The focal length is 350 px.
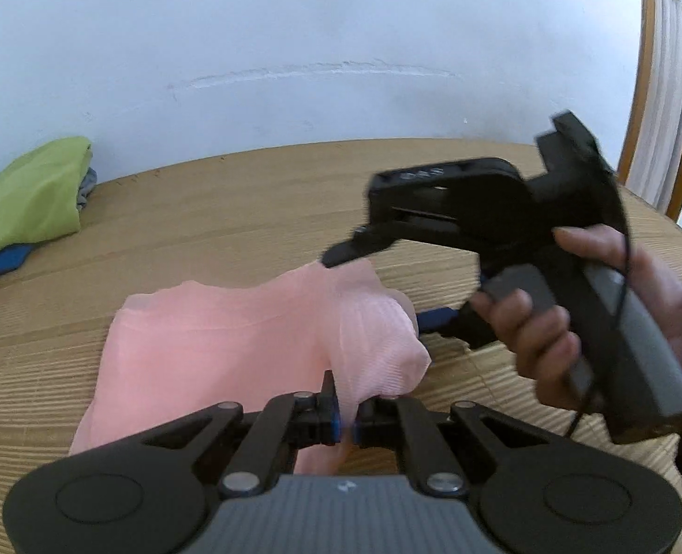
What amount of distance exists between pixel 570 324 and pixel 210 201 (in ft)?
1.608

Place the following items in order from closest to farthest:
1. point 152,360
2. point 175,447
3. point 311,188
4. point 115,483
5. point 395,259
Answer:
point 115,483
point 175,447
point 152,360
point 395,259
point 311,188

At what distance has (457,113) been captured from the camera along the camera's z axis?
2.457 ft

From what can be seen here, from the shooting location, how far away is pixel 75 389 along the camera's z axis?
0.756 ft

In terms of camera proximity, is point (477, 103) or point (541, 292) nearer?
point (541, 292)

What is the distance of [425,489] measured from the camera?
0.055 meters

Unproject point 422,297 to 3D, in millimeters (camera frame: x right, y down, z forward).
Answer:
(77, 19, 324)

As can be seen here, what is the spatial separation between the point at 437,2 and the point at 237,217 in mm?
640

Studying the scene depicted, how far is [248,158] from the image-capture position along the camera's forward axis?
65.2 centimetres

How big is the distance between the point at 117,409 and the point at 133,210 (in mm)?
404

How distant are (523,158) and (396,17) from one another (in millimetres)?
421

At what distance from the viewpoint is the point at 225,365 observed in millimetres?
244

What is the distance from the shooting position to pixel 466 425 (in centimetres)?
7.9

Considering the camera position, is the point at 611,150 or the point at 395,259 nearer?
the point at 395,259

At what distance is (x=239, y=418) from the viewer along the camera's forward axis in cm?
8.8

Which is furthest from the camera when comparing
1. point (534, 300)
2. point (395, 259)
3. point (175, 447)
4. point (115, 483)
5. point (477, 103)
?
point (477, 103)

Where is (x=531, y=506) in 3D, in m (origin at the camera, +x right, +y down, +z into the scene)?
(0.034, 0.040, 0.045)

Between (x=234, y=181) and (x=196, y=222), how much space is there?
0.140m

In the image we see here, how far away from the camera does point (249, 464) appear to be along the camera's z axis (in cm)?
6.2

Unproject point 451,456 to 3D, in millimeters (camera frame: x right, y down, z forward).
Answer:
(24, 38, 65)

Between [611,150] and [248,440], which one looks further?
[611,150]

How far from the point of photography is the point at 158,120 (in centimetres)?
58.6

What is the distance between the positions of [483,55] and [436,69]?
13.9 cm
